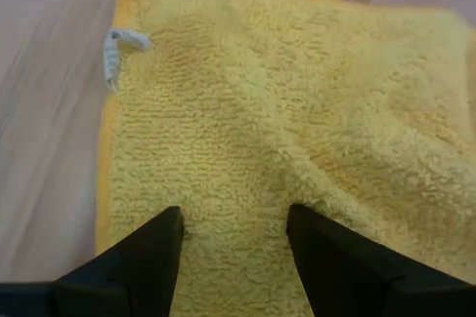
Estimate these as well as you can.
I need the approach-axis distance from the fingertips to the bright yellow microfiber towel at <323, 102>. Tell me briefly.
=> 0.016m or so.
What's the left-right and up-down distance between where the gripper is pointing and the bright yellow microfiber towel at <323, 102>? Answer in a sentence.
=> I'd say 0.032m to the right and 0.038m up.
